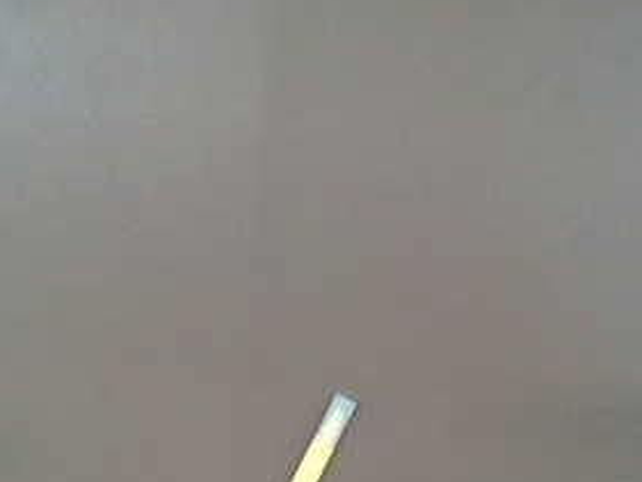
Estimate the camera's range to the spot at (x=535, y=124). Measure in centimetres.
approximately 58.1 cm
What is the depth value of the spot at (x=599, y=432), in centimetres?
approximately 59.1 cm
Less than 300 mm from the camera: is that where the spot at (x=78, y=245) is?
no
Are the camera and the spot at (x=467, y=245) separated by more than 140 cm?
no
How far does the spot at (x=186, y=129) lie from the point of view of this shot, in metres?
approximately 0.585 m
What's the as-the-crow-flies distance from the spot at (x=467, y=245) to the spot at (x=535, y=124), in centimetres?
approximately 8.9 cm
